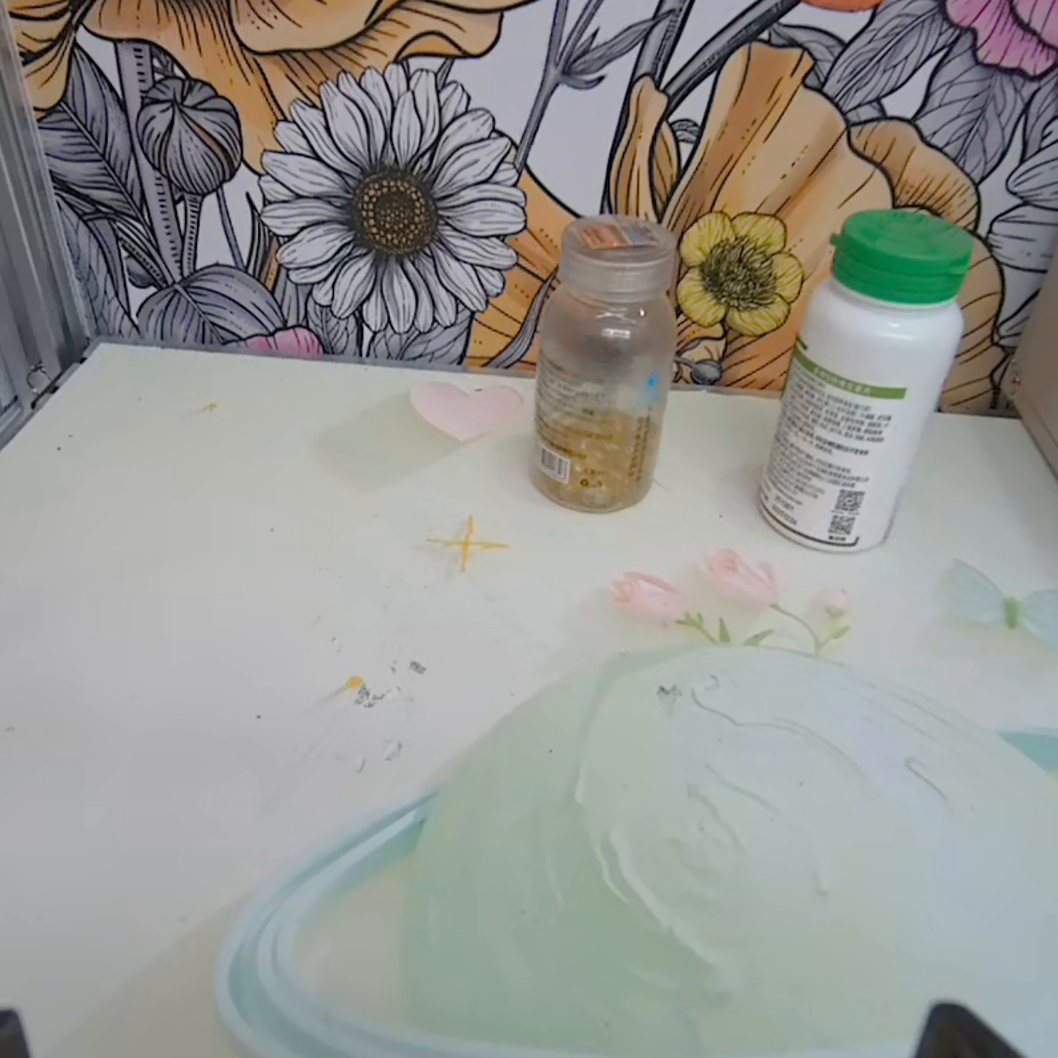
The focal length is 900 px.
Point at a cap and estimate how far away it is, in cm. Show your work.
Pixel: (905, 253)
Opposite edges: (834, 243), (967, 268)
Size in the image = sqrt((967 - 834)^2 + (268 - 243)^2) = 135 px
Actual size: about 4.0 cm
Depth = focal length * actual size / size in the image = 900 * 4.0 / 135 = 26.7 cm
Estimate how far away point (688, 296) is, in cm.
44.5
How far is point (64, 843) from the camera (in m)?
0.24
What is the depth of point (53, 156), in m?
0.44
